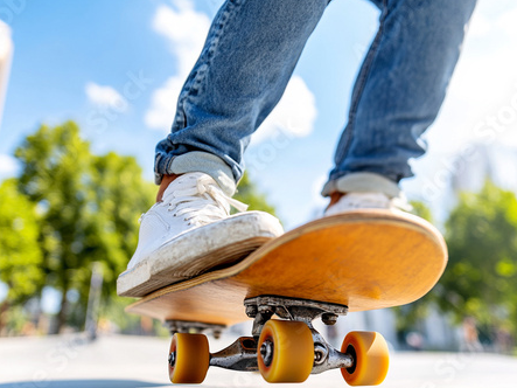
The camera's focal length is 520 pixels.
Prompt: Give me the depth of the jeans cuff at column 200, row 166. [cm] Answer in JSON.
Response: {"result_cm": 67.3}

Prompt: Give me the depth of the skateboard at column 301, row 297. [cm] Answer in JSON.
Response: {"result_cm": 63.4}

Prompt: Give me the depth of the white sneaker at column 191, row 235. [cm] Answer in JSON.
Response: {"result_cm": 59.2}

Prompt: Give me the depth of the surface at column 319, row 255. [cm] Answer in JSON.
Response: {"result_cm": 52.8}

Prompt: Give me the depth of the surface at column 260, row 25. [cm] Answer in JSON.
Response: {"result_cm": 65.7}

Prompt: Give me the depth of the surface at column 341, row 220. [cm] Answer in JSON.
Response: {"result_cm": 49.1}

